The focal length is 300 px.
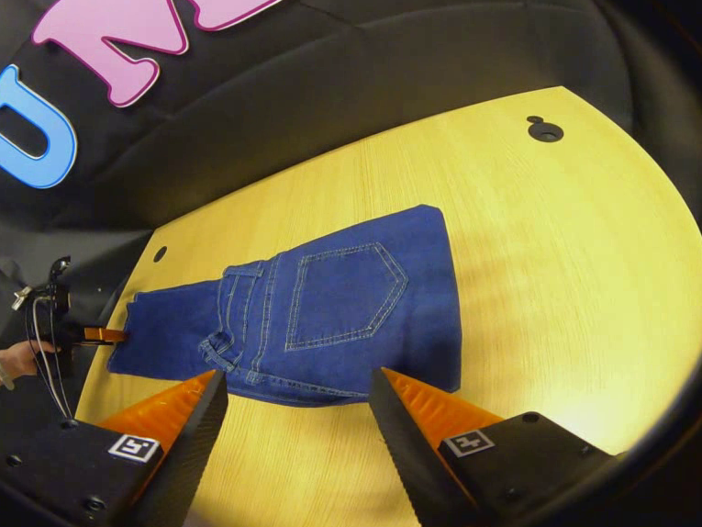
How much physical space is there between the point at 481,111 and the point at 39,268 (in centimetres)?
124.7

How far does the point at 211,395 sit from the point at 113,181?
626 millimetres

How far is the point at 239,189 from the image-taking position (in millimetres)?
587

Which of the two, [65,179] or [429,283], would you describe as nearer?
[429,283]

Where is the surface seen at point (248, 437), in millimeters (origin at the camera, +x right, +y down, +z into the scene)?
(-99, 223, 258)

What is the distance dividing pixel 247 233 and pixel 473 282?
38.4cm

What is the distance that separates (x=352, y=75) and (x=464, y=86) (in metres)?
0.194

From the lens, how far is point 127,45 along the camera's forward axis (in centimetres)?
21.5

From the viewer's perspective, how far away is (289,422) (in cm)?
25.6

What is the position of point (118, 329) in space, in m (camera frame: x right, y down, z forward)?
(-0.580, 0.209, 0.562)

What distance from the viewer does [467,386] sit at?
21.8 cm

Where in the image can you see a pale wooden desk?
(570, 275)

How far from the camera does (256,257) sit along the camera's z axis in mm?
442

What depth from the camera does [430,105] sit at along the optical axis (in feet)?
1.386

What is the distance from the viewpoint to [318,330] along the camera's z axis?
0.271 metres

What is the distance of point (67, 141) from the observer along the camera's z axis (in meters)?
0.315

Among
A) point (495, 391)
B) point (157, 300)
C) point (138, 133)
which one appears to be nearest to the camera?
point (495, 391)

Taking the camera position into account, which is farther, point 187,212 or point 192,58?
point 187,212
